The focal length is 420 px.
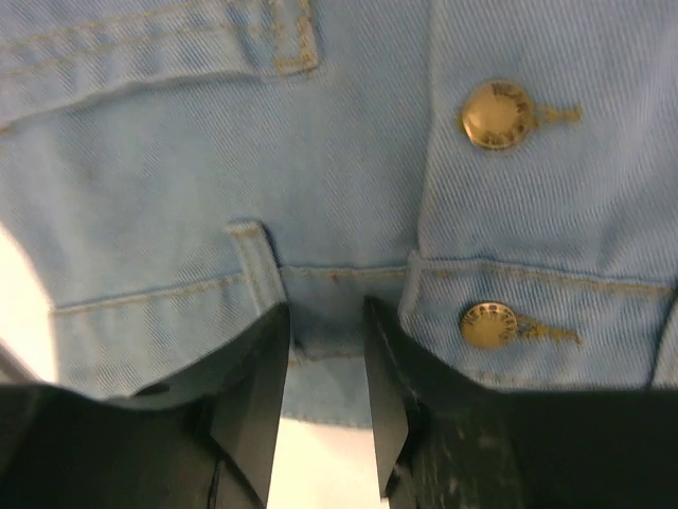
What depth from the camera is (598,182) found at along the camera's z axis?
0.112m

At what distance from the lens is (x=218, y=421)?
6.4cm

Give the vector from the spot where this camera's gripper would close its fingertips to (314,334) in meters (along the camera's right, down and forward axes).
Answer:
(-0.005, 0.009, 0.006)

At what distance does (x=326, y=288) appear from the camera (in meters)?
0.146

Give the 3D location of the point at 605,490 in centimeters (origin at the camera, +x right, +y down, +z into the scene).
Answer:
(1.8, 1.6, 2.9)

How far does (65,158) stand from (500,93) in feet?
0.471

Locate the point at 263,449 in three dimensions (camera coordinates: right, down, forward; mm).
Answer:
(-19, 46, 99)

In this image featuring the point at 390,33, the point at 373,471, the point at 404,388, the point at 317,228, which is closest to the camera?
the point at 404,388

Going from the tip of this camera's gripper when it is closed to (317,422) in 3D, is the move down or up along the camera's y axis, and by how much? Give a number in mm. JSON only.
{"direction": "down", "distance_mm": 52}

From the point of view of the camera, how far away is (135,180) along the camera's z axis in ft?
0.478

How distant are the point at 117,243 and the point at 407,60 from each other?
122mm

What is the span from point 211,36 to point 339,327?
101 mm

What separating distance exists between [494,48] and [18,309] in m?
0.222

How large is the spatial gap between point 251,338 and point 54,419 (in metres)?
0.073

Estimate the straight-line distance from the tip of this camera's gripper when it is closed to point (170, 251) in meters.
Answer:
0.063

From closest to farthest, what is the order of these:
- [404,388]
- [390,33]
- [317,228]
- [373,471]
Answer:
[404,388] → [390,33] → [317,228] → [373,471]

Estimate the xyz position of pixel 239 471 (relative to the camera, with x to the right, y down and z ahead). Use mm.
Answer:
(-19, 39, 77)

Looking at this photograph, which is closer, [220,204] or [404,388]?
[404,388]

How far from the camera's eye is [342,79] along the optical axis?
0.116 m

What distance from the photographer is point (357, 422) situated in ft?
0.574

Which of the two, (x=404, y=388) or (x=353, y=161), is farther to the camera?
(x=353, y=161)

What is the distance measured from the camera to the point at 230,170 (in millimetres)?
136

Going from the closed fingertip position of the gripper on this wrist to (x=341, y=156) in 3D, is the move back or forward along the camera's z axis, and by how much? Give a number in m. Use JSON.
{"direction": "back", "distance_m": 0.023}

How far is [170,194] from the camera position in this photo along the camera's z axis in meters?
0.146

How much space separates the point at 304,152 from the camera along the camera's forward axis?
0.128 metres

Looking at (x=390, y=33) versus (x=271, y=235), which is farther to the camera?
(x=271, y=235)

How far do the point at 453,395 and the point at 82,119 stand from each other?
14.5cm
